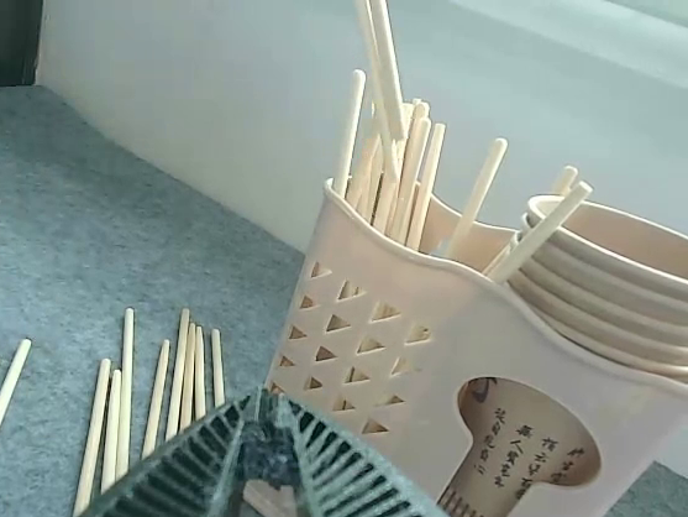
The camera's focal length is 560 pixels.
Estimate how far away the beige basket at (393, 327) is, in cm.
19.1
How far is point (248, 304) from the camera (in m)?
0.426
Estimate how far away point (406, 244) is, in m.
0.249
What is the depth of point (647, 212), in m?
0.393
